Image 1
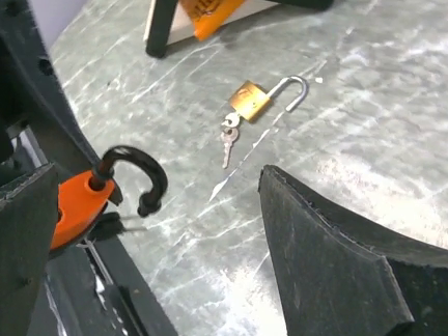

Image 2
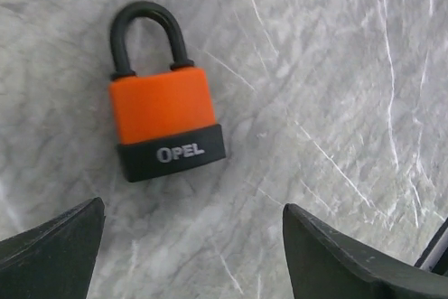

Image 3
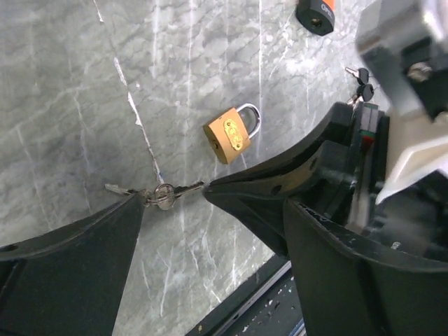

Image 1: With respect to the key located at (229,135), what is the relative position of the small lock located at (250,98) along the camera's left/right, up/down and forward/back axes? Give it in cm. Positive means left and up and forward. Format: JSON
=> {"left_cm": -2.0, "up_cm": 3.6, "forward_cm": -0.7}
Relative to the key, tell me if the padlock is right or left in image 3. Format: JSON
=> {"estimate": "left"}
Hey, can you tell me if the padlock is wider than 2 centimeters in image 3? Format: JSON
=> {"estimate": true}
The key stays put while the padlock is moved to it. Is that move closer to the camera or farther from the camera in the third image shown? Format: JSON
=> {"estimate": "farther"}
